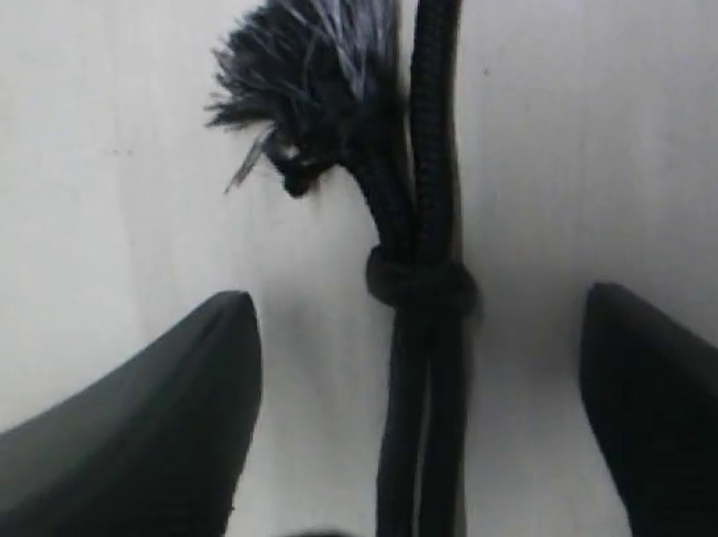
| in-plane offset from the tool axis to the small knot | 0.2 cm to the left, 1.4 cm up |
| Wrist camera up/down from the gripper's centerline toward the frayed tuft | up |
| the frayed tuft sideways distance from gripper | 2.1 cm to the left |
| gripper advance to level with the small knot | 0.6 cm |
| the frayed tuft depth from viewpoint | 11.5 cm |
